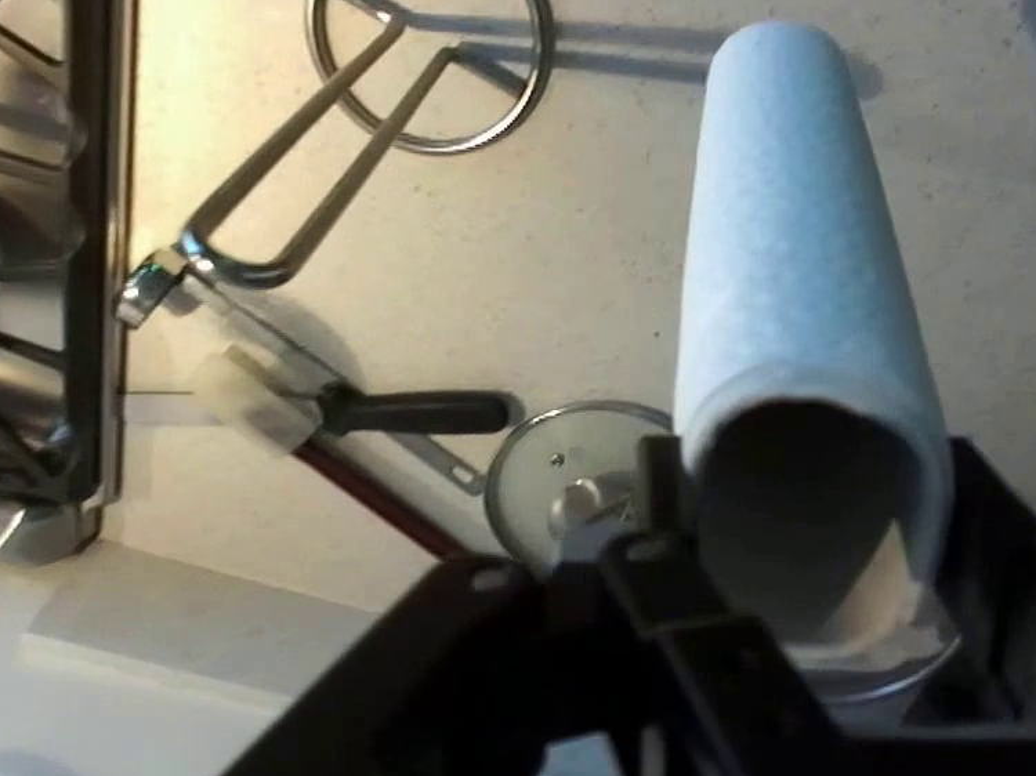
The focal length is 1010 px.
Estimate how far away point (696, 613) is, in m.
0.11
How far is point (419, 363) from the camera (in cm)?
69.3
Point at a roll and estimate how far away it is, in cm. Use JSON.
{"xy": [803, 218], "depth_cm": 18.9}
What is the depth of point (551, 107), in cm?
59.2
